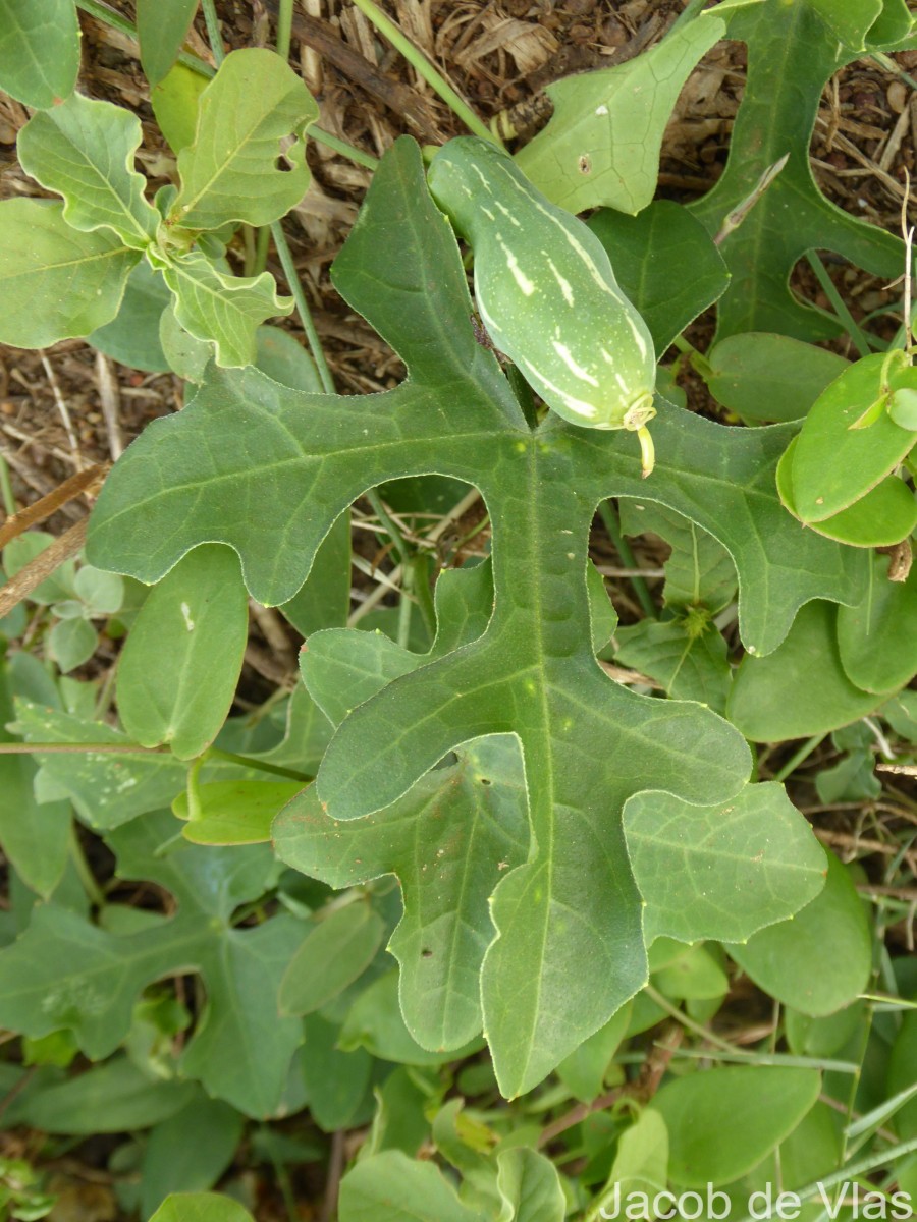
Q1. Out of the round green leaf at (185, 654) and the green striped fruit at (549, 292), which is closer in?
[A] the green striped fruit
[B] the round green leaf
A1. A

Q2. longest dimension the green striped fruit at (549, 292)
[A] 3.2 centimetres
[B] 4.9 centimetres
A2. B

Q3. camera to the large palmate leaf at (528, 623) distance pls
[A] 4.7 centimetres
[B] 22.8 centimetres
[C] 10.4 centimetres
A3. B

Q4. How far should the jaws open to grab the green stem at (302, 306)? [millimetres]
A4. 2 millimetres

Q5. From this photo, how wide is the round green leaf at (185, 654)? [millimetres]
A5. 18 millimetres

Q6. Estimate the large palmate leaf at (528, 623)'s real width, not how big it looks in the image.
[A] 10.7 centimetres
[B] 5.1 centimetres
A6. A

